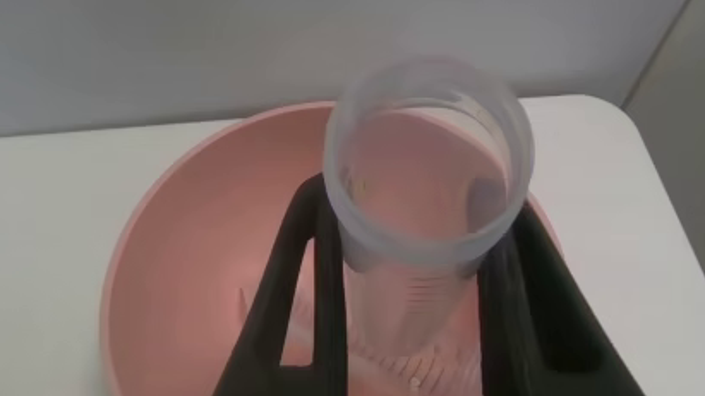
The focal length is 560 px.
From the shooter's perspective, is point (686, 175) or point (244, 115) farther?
point (686, 175)

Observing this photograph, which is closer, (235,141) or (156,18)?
(235,141)

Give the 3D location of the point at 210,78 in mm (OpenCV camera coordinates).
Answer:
(-73, -61, 288)

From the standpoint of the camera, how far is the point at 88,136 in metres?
0.31

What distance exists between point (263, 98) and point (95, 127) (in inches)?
3.74

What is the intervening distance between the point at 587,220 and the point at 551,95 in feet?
0.28

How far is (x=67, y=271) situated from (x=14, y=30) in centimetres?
11.1

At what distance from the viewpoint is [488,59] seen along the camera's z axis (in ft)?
0.98

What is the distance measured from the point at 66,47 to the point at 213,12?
72mm

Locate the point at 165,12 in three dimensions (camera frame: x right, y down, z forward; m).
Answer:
(-0.084, -0.083, 0.253)

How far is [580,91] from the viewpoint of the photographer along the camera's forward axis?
32.8cm

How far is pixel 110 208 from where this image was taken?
0.28 metres

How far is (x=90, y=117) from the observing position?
0.989 ft

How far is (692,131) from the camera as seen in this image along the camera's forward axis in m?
0.37

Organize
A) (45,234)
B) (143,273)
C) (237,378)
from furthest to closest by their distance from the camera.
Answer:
1. (45,234)
2. (143,273)
3. (237,378)

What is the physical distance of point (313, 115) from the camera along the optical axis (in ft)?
0.73

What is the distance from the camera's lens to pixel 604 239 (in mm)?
273
